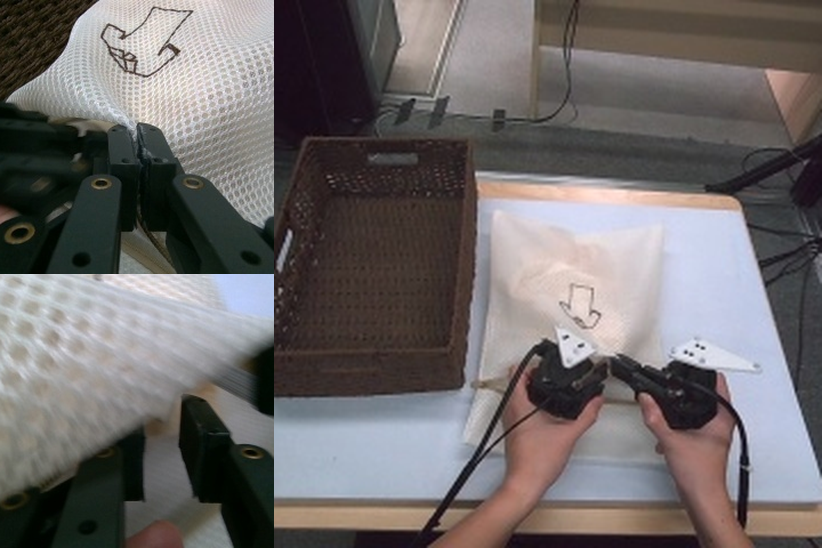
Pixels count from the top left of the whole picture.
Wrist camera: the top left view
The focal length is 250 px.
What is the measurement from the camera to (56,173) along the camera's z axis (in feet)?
0.338

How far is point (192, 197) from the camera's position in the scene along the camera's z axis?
0.068m

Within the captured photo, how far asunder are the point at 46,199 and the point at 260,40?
0.135 metres

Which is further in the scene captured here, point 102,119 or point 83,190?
point 102,119

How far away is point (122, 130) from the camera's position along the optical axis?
102 mm

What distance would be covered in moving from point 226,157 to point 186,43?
3.17 inches

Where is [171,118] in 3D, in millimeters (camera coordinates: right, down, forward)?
(17, -9, 125)

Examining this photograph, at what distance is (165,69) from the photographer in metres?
0.155

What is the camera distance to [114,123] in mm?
121

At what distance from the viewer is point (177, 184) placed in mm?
73

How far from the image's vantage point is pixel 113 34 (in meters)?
0.172

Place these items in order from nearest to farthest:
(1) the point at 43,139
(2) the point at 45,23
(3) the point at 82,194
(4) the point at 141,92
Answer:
(3) the point at 82,194 → (1) the point at 43,139 → (4) the point at 141,92 → (2) the point at 45,23

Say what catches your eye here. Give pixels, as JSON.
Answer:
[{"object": "white mesh bag", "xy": [242, 108]}]

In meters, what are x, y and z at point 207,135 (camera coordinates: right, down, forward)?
(0.033, -0.001, 0.121)

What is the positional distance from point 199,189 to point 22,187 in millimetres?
67

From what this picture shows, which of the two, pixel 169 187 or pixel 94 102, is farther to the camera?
pixel 94 102

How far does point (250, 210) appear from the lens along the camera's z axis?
0.129 meters

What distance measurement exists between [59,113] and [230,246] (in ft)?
0.367
